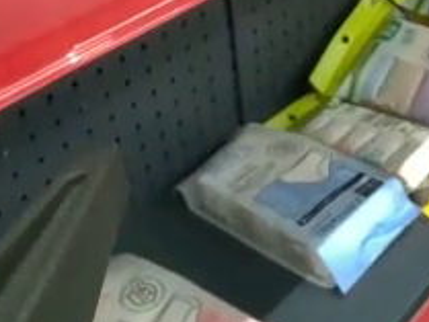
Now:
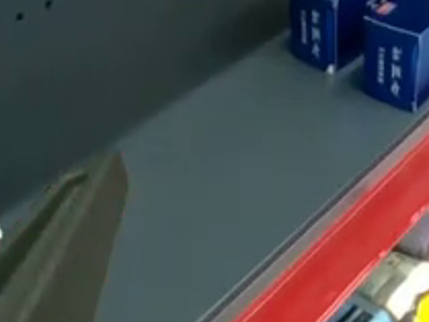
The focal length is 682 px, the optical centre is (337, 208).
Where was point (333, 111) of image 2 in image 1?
out of view
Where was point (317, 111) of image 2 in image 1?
out of view
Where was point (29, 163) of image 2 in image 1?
out of view
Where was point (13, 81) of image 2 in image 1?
out of view
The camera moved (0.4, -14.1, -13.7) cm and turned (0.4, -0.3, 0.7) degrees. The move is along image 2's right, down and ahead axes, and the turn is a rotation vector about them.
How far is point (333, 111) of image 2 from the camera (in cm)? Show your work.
Same point in image 1: out of view, so can't triangulate
Estimated depth: about 41.1 cm
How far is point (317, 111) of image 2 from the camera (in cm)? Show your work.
Same point in image 1: out of view, so can't triangulate
Estimated depth: about 41.2 cm
